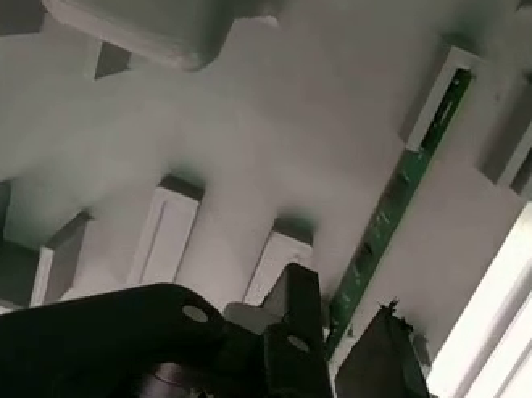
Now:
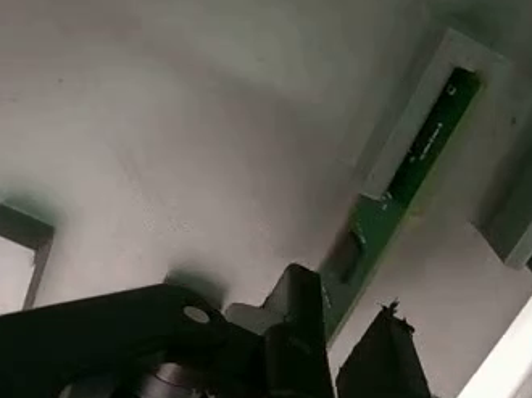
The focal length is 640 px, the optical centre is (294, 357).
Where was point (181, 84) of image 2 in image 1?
[287, 90]
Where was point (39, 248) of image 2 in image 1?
[198, 200]
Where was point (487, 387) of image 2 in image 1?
[495, 285]
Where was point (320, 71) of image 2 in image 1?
[373, 76]
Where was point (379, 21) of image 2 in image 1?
[409, 43]
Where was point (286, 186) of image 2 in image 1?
[353, 150]
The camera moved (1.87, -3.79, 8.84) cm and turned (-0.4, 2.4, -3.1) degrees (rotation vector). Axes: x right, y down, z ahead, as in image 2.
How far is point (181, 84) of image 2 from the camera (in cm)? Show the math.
Same point in image 1: (287, 90)
Lens distortion: small
Without the rotation = (287, 90) rotated by (0.4, -2.4, 3.1) degrees = (275, 84)
Parallax in x = 275 − 181 = 94 px
Pixels from centre = 275 − 294 = -19 px
Depth = (focal length × move right − pixels from centre × move ahead) / parallax = (640 × 1.87 − (-19) × 8.84) / 94 = (1196.8 − (-167.96)) / 94 = 1364.76 / 94 = 14.5 cm
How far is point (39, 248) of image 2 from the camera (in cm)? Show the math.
Same point in image 1: (198, 200)
Lens distortion: small
Without the rotation = (198, 200) rotated by (0.4, -2.4, 3.1) degrees = (179, 188)
Parallax in x = 179 − 39 = 140 px
Pixels from centre = 179 − 294 = -115 px
Depth = (focal length × move right − pixels from centre × move ahead) / parallax = (640 × 1.87 − (-115) × 8.84) / 140 = (1196.8 − (-1016.6)) / 140 = 2213.4 / 140 = 15.8 cm
